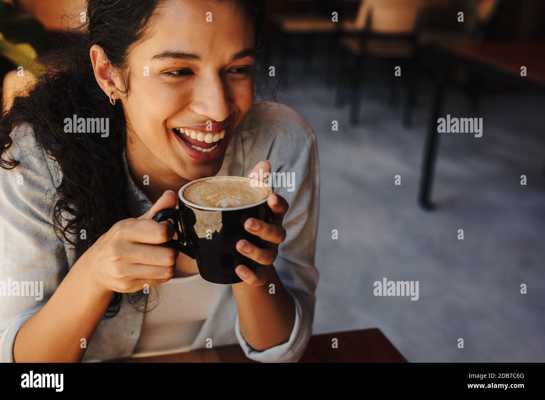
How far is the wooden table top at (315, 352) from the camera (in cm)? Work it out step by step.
Endpoints: (110, 361), (408, 361)
Real size ≈ 37.2 cm
Apparent size = 408 − 110 = 298 px
Focal length ≈ 520 px
Distance = focal length × real size / apparent size = 520 × 37.2 / 298 = 64.9 cm
